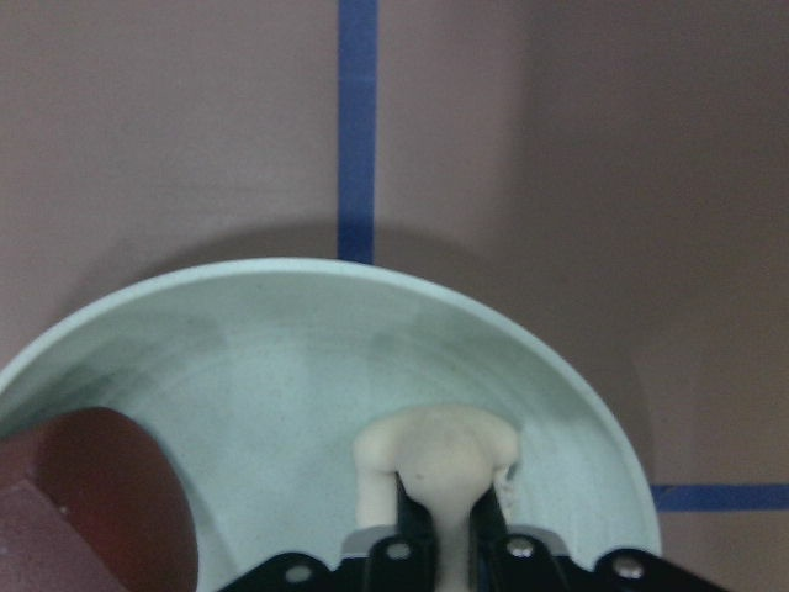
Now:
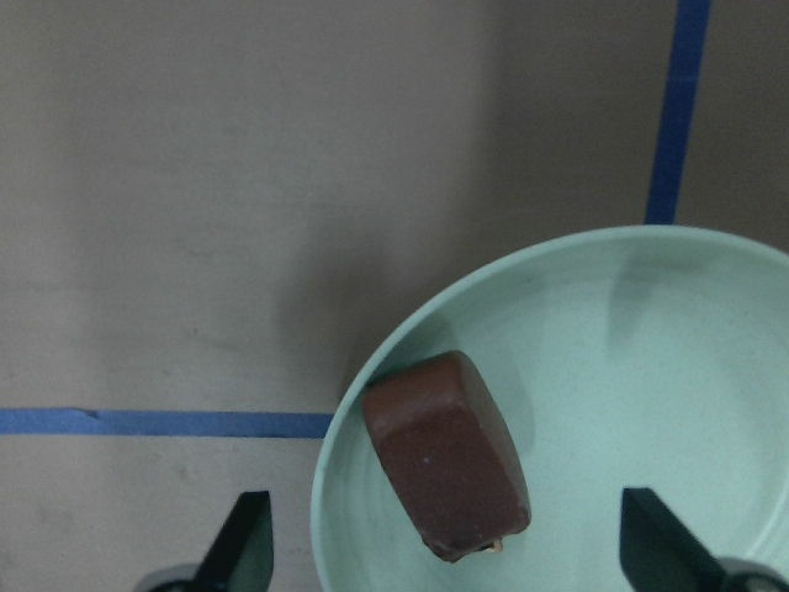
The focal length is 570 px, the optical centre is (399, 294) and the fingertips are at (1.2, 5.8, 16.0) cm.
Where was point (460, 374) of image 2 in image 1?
[52, 442]
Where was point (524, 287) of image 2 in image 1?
[188, 329]
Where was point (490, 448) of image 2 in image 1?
[76, 535]
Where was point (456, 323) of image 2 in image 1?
[110, 373]
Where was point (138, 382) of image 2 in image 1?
out of view
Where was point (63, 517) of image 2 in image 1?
out of view
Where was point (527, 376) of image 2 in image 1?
[218, 434]
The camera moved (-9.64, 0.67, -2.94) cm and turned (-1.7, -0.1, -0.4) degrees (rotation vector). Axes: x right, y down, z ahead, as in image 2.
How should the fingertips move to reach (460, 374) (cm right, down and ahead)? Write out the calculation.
Match in image 1: (52, 442)
Lens distortion: small
Without the rotation = (52, 442) rotated by (1.7, 0.1, 0.4) degrees = (55, 422)
Shift in x = 55 - 460 = -405 px
Pixels from centre = 55 - 399 = -344 px
Depth = (focal length * move right - pixels from centre * move ahead) / shift = (570 * (-9.64) - (-344) * (-2.94)) / (-405) = (-5494.8 - 1011.36) / (-405) = -6506.16 / (-405) = 16.1 cm
Right of the camera = (x - centre x) * depth / focal length = (460 - 399) * 16.1 / 570 = 1.7 cm
Down from the camera = (y - centre y) * depth / focal length = (374 - 294) * 16.1 / 570 = 2.3 cm
From the fingertips = (right, down, depth) - fingertips = (1.7, 2.3, 16.1) - (1.2, 5.8, 16.0) = (0.5, -3.5, 0.1) cm
Between the fingers? no
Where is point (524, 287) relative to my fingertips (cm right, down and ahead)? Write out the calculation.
Match in image 1: (188, 329)
Lens distortion: small
Without the rotation = (188, 329) rotated by (1.7, 0.1, 0.4) degrees = (189, 311)
Shift in x = 189 - 524 = -335 px
Pixels from centre = 189 - 399 = -210 px
Depth = (focal length * move right - pixels from centre * move ahead) / shift = (570 * (-9.64) - (-210) * (-2.94)) / (-335) = (-5494.8 - 617.4) / (-335) = -6112.2 / (-335) = 18.2 cm
Right of the camera = (x - centre x) * depth / focal length = (524 - 399) * 18.2 / 570 = 4.0 cm
Down from the camera = (y - centre y) * depth / focal length = (287 - 294) * 18.2 / 570 = -0.2 cm
From the fingertips = (right, down, depth) - fingertips = (4.0, -0.2, 18.2) - (1.2, 5.8, 16.0) = (2.8, -6.0, 2.2) cm
Between the fingers? no
